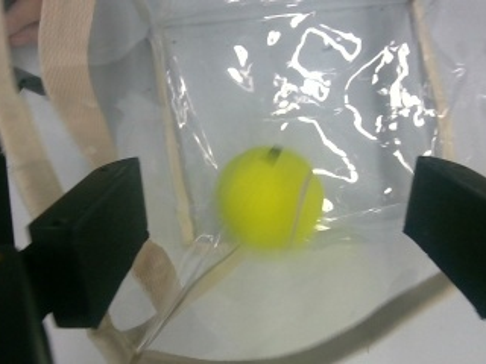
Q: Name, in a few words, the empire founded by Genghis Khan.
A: the Mongol Empire
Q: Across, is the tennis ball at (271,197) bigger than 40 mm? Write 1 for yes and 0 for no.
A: 1
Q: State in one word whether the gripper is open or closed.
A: Open
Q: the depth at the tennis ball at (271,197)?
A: 277 mm
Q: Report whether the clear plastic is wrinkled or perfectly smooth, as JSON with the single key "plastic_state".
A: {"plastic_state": "wrinkled"}
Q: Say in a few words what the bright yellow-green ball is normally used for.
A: playing tennis
